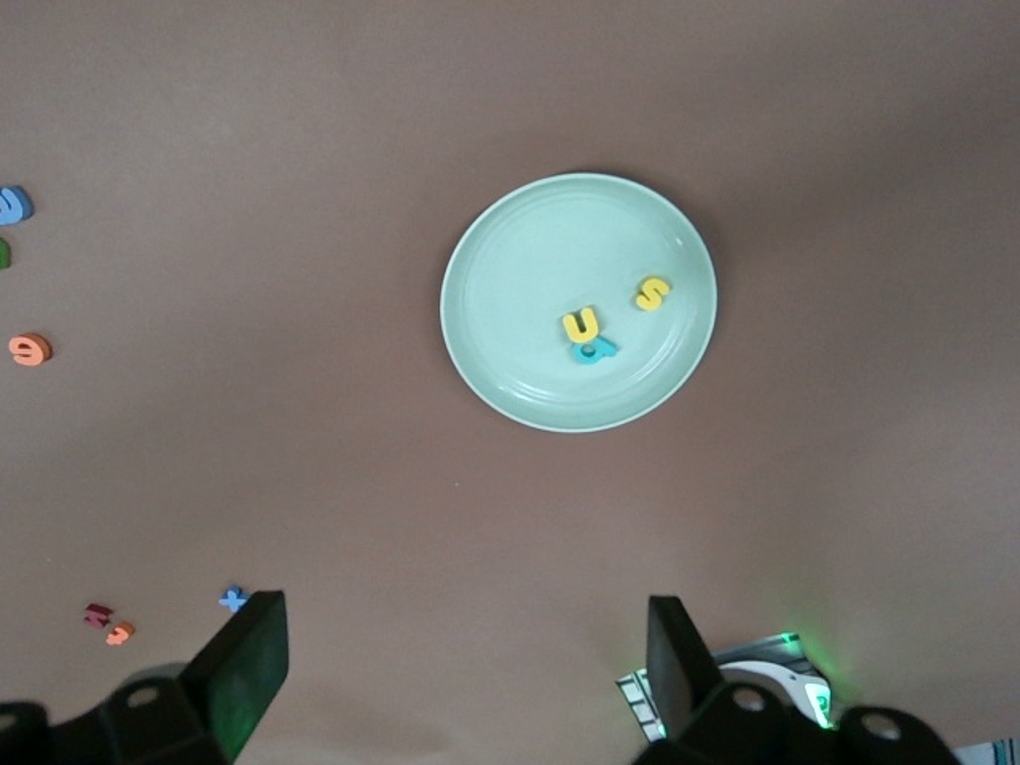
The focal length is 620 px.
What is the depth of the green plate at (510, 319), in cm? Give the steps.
True span ~ 19.7 cm
Edge pixels: (482, 399), (675, 206)
Apparent span = sqrt((675 - 482)**2 + (399 - 206)**2) = 273 px
Distance = focal length * true span / apparent span = 620 * 19.7 / 273 = 44.7 cm
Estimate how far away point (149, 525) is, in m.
0.577
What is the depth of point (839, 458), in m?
0.524
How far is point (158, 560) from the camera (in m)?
0.597
